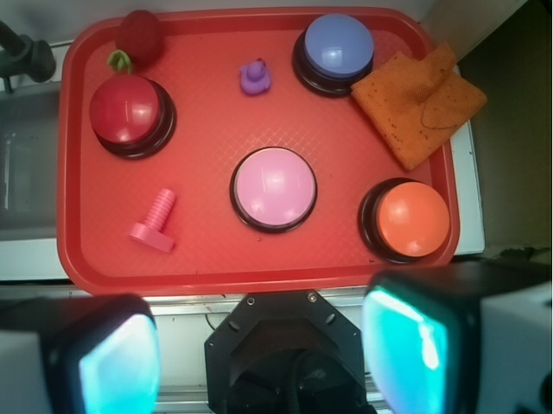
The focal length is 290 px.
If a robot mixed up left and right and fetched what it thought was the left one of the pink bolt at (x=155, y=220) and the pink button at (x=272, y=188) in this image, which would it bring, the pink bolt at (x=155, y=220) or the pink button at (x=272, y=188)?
The pink button
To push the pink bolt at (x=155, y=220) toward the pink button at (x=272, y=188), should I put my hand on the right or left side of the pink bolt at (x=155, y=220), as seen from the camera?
Left
